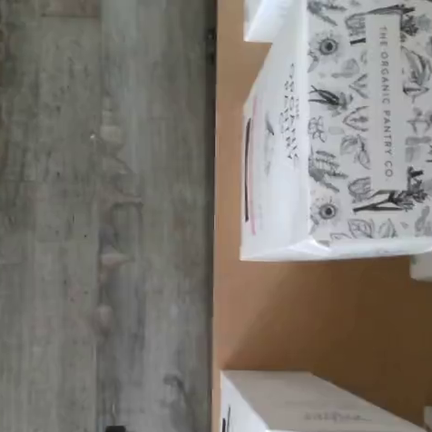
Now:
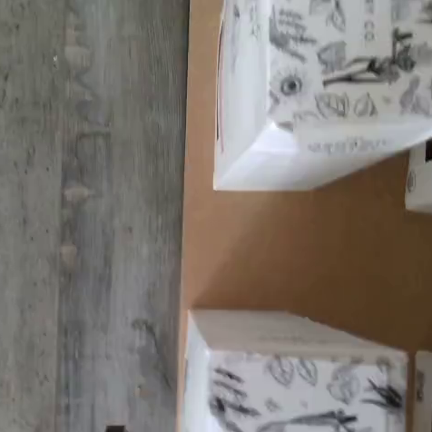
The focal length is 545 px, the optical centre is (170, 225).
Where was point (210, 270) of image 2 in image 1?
[239, 333]
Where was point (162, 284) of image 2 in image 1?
[191, 341]
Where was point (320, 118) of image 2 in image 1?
[352, 238]
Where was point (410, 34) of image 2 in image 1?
[421, 172]
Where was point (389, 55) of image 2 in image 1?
[405, 189]
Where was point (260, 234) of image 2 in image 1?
[284, 300]
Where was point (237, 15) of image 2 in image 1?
[271, 132]
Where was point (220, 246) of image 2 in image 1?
[248, 311]
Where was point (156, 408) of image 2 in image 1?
out of view
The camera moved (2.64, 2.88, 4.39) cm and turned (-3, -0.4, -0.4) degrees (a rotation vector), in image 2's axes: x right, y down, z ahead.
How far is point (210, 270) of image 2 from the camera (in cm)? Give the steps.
In image 1: (239, 333)
Lens distortion: small
With the camera's turn undone = (239, 333) rotated by (3, 0.4, 0.4) degrees = (242, 304)
Shift in y = 304 - 270 = 34 px
Pixels from centre = 304 - 225 = 79 px
Depth = (focal length · move down - pixels from centre · move ahead) / shift = (545 · 2.88 - 79 · 4.39) / 34 = (1569.6 - 346.81) / 34 = 1222.79 / 34 = 36.0 cm
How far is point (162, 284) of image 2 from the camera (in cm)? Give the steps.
In image 1: (191, 341)
Lens distortion: small
With the camera's turn undone = (191, 341) rotated by (3, 0.4, 0.4) degrees = (194, 312)
Shift in x = 194 - 162 = 32 px
Pixels from centre = 194 - 170 = 24 px
Depth = (focal length · move right - pixels from centre · move ahead) / shift = (545 · 2.64 - 24 · 4.39) / 32 = (1438.8 - 105.36) / 32 = 1333.44 / 32 = 41.7 cm
